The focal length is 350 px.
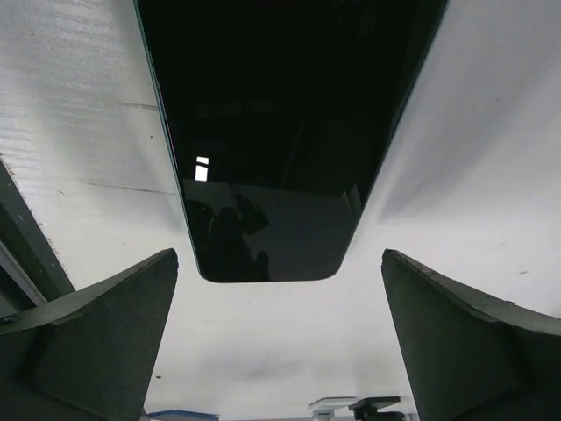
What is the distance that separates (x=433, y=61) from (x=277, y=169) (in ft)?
0.192

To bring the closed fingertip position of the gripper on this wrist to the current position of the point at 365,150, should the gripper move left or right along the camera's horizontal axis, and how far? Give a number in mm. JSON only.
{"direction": "right", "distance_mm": 30}

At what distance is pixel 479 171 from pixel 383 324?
0.182m

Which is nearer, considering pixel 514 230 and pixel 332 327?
pixel 514 230

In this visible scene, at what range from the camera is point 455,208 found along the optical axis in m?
0.154

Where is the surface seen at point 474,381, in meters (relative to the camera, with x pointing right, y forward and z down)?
(0.043, 0.077, 0.037)

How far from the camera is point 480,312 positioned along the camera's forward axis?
0.259 feet

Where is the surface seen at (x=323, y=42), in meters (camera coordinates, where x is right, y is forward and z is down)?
(0.010, 0.088, -0.044)

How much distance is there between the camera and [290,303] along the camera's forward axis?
23.6 cm

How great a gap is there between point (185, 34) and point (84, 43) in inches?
1.08

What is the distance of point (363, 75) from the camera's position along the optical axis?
96 millimetres

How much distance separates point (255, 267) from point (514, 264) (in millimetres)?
154

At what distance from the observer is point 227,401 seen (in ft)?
1.919

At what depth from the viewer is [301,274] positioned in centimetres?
18.6

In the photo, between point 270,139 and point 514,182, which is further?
point 514,182

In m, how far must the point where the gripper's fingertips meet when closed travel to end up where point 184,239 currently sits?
0.048

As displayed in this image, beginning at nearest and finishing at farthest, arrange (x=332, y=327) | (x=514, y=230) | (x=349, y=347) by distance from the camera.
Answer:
(x=514, y=230) → (x=332, y=327) → (x=349, y=347)

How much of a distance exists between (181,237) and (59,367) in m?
0.093

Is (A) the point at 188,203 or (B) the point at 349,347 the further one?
(B) the point at 349,347

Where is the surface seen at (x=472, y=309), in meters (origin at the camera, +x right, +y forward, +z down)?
(0.045, 0.081, 0.022)

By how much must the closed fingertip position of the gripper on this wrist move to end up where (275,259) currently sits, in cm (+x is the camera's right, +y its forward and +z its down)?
(-0.2, 2.1, 0.4)

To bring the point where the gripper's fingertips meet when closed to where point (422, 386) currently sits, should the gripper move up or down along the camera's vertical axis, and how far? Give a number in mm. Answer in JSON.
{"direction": "down", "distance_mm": 36}

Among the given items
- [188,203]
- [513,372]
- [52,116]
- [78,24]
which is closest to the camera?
[513,372]

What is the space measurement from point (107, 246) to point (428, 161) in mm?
149

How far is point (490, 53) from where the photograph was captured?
0.312ft

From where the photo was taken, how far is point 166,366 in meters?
0.367

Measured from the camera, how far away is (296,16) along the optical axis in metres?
0.082
